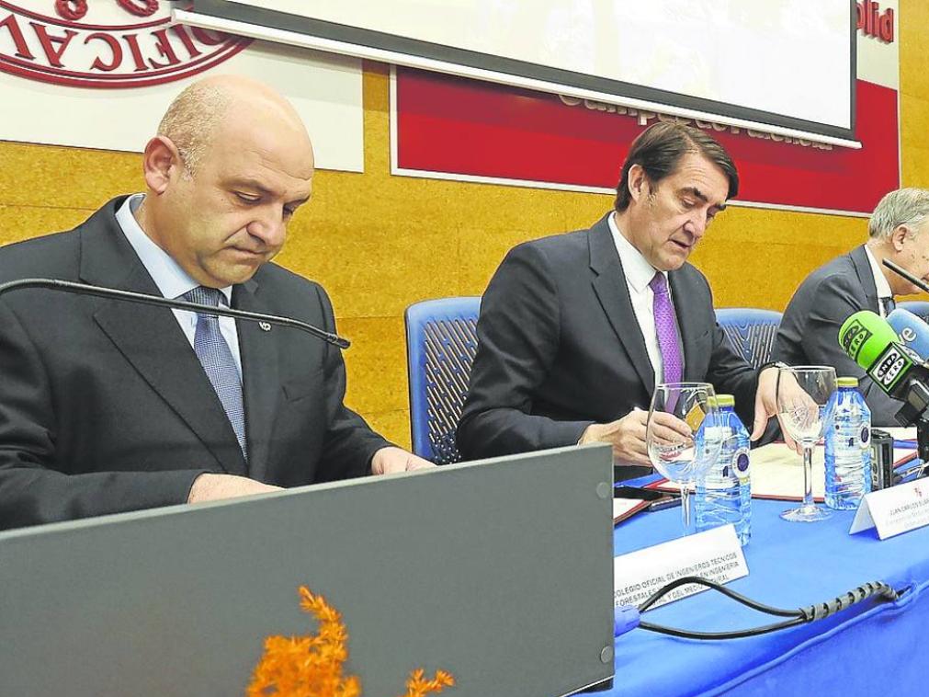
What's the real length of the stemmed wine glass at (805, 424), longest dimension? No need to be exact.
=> 0.2 m.
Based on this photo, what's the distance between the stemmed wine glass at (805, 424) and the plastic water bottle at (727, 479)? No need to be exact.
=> 0.2 m.
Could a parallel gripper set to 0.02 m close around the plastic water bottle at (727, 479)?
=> No.
